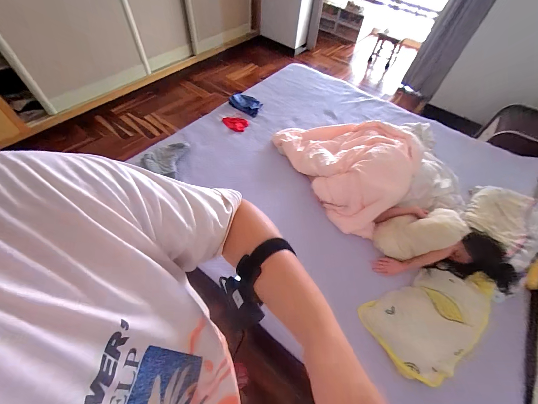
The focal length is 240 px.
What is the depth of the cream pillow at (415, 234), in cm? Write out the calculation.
Edges: (374, 245), (463, 219)
Physical size ≈ 41.4 cm
Size in pixels = √((463 - 374)² + (245 - 219)²) = 93 px
Depth = focal length · physical size / size in pixels = 240 · 41.4 / 93 = 106.8 cm
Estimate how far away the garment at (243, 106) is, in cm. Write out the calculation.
Edges: (229, 97), (258, 112)
Physical size ≈ 24.6 cm
Size in pixels = √((258 - 229)² + (112 - 97)²) = 33 px
Depth = focal length · physical size / size in pixels = 240 · 24.6 / 33 = 178.9 cm
